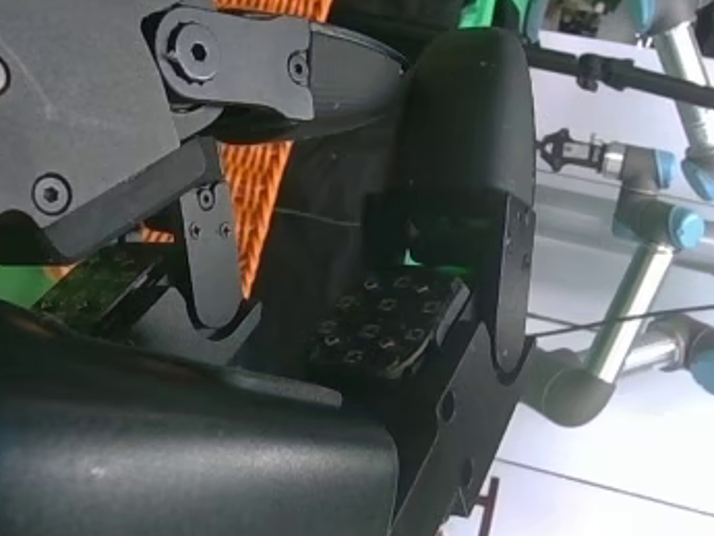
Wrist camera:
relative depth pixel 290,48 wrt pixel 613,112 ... -1690 mm
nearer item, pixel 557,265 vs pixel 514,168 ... Pixel 514,168
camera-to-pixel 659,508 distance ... 1812 mm
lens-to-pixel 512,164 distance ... 153 mm
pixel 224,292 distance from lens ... 156 mm
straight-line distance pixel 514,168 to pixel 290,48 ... 49 mm
